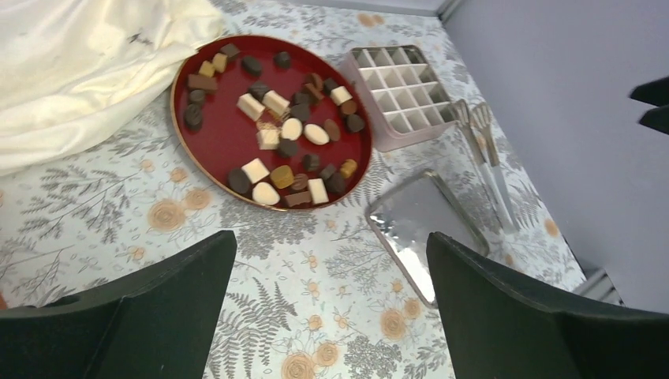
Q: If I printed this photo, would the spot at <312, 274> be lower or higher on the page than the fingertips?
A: In the photo, the spot at <312, 274> appears lower than the fingertips.
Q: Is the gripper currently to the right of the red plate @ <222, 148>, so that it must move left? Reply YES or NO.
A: YES.
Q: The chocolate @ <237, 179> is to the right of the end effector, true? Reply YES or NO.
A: NO.
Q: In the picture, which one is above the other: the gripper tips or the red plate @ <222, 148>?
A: In the picture, the red plate @ <222, 148> is above the gripper tips.
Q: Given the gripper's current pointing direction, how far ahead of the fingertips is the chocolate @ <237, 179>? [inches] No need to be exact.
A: Estimated 8 inches.
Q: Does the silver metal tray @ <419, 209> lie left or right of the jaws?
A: From what I can see, right.
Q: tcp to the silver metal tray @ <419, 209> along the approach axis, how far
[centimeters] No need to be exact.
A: 26 centimeters.
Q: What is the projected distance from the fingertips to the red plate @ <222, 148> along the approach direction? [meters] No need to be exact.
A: Roughly 0.26 meters.
